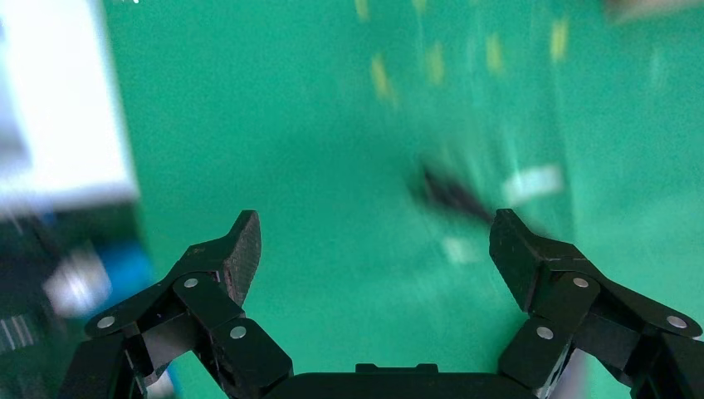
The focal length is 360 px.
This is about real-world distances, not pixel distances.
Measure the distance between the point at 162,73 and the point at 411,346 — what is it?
0.887ft

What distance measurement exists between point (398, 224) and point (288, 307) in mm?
102

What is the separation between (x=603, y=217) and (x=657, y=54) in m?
0.138

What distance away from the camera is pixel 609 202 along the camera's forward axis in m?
0.293

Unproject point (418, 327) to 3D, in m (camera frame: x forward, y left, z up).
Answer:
(0.283, -0.050, -0.096)

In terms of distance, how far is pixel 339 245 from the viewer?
27.1 centimetres

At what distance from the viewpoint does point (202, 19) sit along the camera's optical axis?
250 millimetres

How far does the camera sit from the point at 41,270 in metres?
0.245

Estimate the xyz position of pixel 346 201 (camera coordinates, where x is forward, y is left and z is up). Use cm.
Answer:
(26.9, 0.6, 0.1)

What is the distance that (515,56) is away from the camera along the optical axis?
0.918ft

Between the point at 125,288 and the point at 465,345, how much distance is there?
257 mm

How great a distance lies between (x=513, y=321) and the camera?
0.292 m

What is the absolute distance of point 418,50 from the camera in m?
0.269

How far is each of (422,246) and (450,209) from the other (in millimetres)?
36

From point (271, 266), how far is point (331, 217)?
0.057m

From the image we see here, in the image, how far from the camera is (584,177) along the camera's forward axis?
290 mm

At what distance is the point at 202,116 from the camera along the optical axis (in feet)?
0.831

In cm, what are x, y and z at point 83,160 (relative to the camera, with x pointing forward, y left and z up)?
(24.3, 18.4, 3.0)
